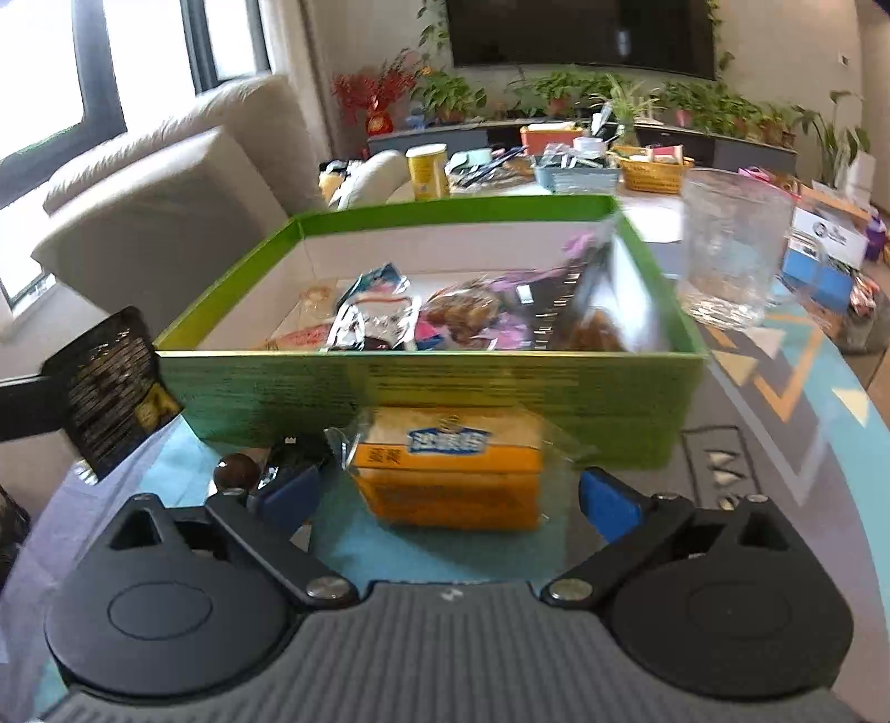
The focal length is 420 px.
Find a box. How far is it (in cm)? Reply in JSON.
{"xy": [626, 405], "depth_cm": 15.3}
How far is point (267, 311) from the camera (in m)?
0.304
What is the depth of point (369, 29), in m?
1.773
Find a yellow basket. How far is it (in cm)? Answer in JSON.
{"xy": [647, 177], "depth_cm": 76.3}
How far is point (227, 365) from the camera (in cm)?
17.8
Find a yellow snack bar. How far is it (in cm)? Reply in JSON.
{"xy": [428, 468], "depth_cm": 14.4}
